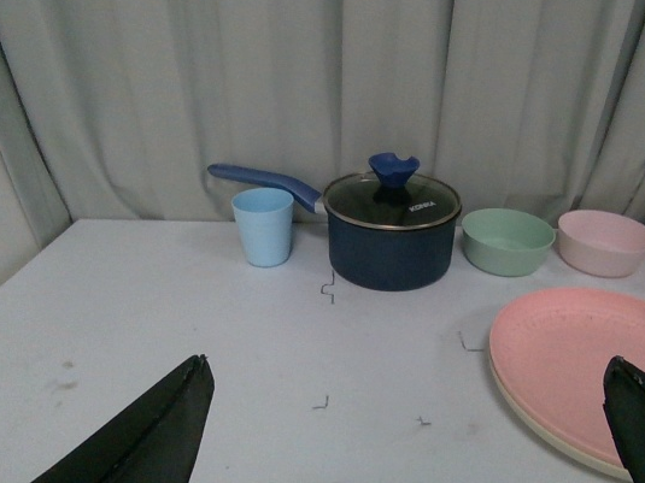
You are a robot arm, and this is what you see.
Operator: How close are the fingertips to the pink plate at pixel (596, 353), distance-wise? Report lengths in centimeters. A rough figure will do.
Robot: 44 centimetres.
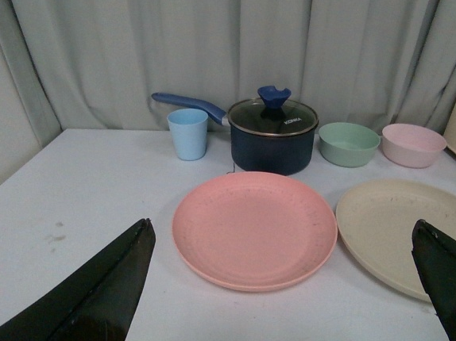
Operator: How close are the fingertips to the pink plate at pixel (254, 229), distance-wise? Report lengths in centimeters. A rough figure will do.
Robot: 37 centimetres.
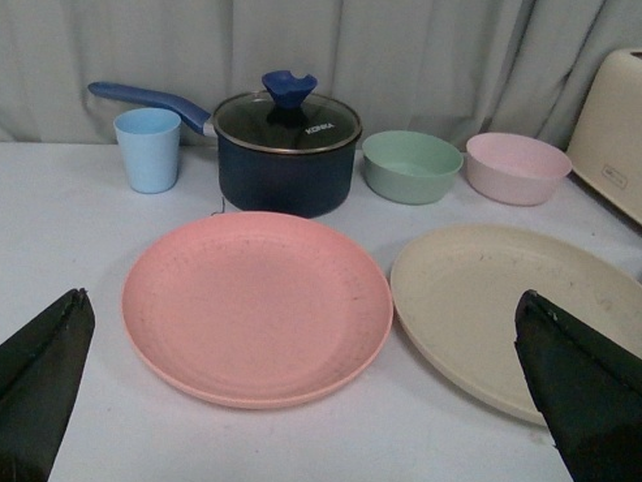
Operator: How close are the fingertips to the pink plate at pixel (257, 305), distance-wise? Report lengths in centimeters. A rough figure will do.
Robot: 37 centimetres.
